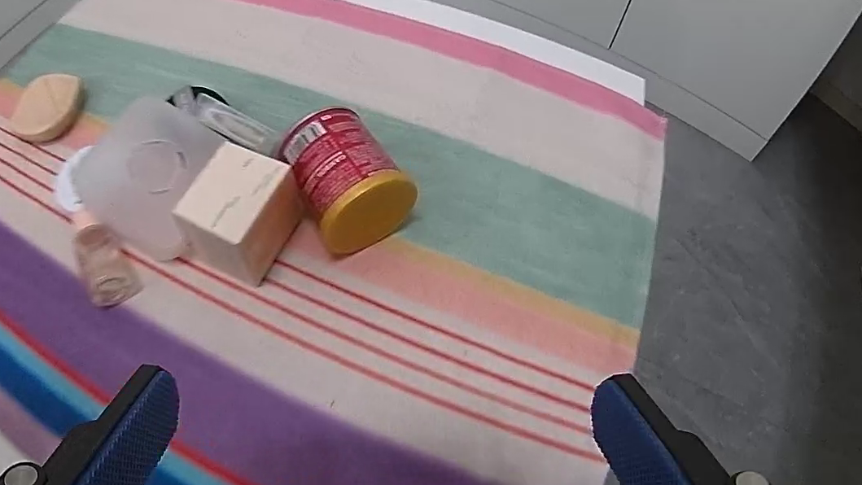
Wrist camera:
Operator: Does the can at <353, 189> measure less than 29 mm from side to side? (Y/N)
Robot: N
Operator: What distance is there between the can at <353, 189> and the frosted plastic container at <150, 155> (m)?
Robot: about 0.129 m
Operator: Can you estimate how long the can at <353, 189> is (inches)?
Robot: about 3.1 in
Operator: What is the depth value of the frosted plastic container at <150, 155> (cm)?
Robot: about 27.8 cm
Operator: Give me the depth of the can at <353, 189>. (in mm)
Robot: about 255 mm
